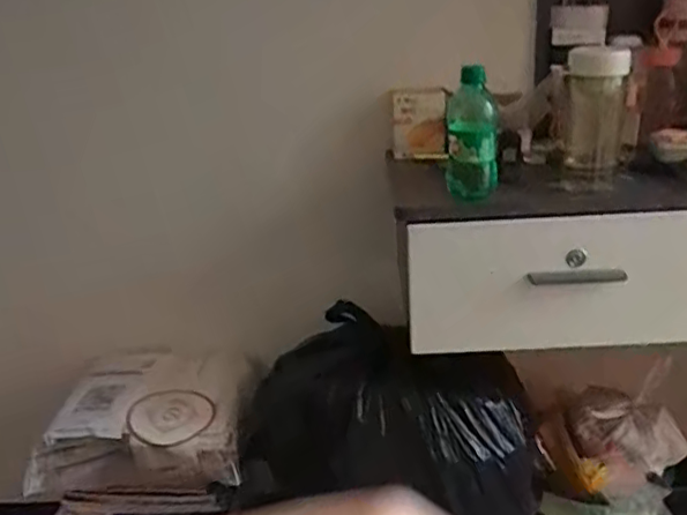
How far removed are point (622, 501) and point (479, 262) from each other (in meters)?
0.484

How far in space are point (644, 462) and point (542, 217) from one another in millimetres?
504

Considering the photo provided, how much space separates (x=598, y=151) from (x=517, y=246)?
0.168 m

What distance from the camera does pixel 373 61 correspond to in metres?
0.953

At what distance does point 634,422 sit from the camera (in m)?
1.126

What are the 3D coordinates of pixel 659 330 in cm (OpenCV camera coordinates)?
(41.5, 9.6, 90.7)

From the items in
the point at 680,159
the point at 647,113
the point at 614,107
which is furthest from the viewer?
the point at 647,113

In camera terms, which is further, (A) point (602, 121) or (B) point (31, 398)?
(B) point (31, 398)

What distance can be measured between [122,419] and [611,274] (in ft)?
2.453

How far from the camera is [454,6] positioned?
0.993 meters

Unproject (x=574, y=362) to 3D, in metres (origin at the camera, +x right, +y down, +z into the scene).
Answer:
(0.408, 0.185, 1.225)

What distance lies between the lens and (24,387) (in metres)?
1.200

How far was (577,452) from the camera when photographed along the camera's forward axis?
118.0 centimetres

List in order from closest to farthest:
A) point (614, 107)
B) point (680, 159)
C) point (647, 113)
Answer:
point (614, 107)
point (680, 159)
point (647, 113)

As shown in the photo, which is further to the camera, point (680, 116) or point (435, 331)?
point (680, 116)

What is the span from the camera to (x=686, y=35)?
3.478 feet

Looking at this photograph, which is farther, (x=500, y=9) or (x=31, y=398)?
(x=31, y=398)

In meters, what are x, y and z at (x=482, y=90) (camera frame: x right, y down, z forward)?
(0.172, -0.207, 0.862)

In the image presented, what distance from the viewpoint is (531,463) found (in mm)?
1038

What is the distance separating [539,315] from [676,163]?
1.015 feet

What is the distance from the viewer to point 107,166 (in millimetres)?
234

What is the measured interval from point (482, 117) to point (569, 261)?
213mm

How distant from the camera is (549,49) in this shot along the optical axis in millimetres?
1150
